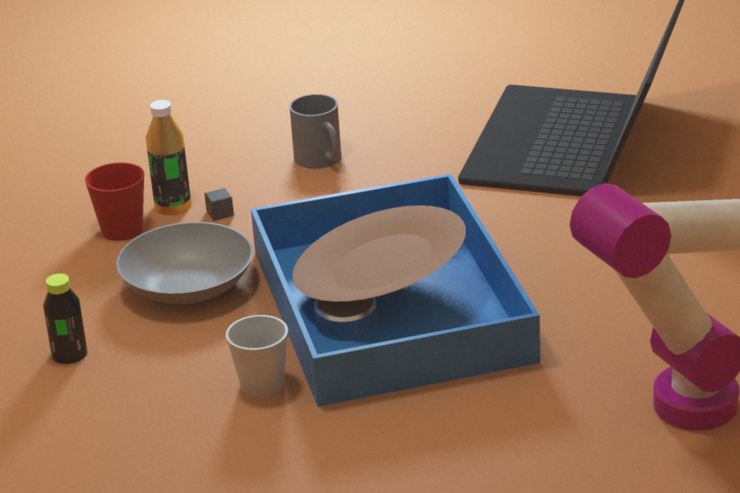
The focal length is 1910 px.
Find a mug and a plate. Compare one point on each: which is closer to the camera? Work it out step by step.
Mug: pixel (315, 131), depth ≈ 294.6 cm
Plate: pixel (378, 253), depth ≈ 265.0 cm
Comparison: 265.0 < 294.6
Closer: plate
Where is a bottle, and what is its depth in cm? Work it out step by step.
Pixel: (167, 162)
Edges: (159, 100), (174, 214)
Size in pixels = √((174 − 159)² + (214 − 100)²) = 115 px
Physical size ≈ 18.0 cm
Distance = focal length × physical size / size in pixels = 1910 × 18.0 / 115 = 299.0 cm
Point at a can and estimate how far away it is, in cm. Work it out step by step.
Pixel: (345, 317)
Edges: (315, 319), (376, 317)
Size in pixels = √((376 − 315)² + (319 − 317)²) = 61 px
Physical size ≈ 8.3 cm
Distance = focal length × physical size / size in pixels = 1910 × 8.3 / 61 = 259.9 cm
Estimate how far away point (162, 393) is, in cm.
248.2
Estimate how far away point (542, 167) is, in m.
2.917
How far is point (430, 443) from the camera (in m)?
2.357
